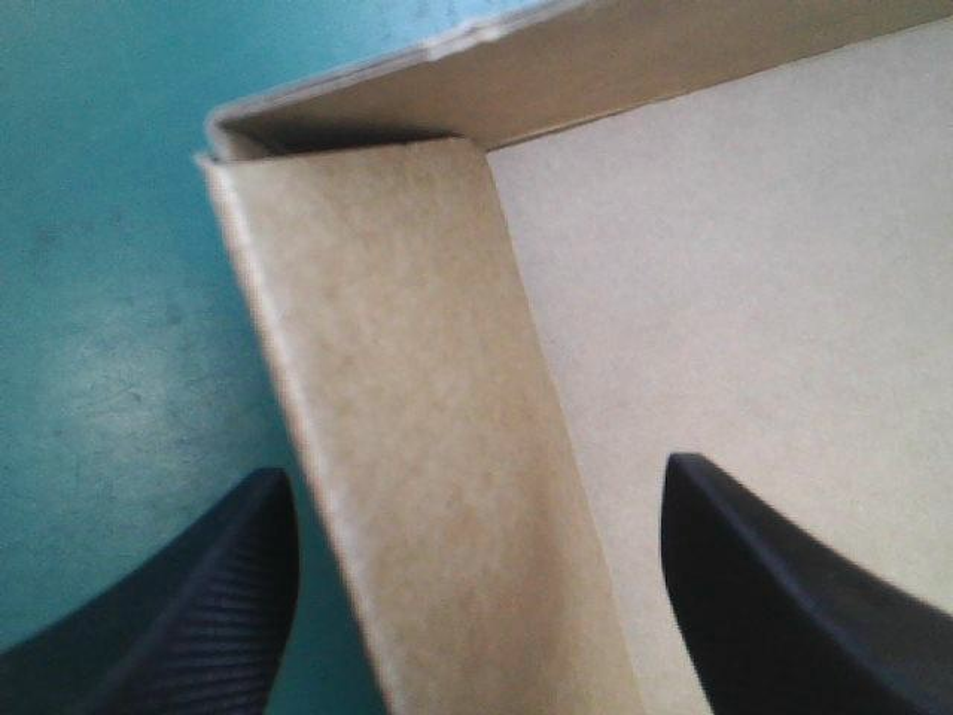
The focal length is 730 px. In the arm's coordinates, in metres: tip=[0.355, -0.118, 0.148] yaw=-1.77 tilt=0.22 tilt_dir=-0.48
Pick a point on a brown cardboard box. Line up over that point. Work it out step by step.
Brown cardboard box: at (730, 264)
Spot straight below the gripper: (461, 407)
Offset right in the picture: about 0.067 m
Offset up in the picture: about 0.034 m
Picture right, in the arm's axes = (cos(yaw), sin(yaw)) = (cos(-1.77), sin(-1.77)) = (-0.198, -0.980)
Picture up, in the arm's axes = (-sin(yaw), cos(yaw)) = (0.980, -0.198)
Move = offset right * picture right + offset up * picture up = 0.067 * (-0.198, -0.980) + 0.034 * (0.980, -0.198) = (0.020, -0.072) m
New position = tip + move = (0.355, -0.118) + (0.020, -0.072) = (0.375, -0.190) m
Distance to move = sqrt(0.020^2 + (-0.072)^2) = 0.075 m
Lined up already (within 0.02 m)? 0.075 >= 0.02, so no
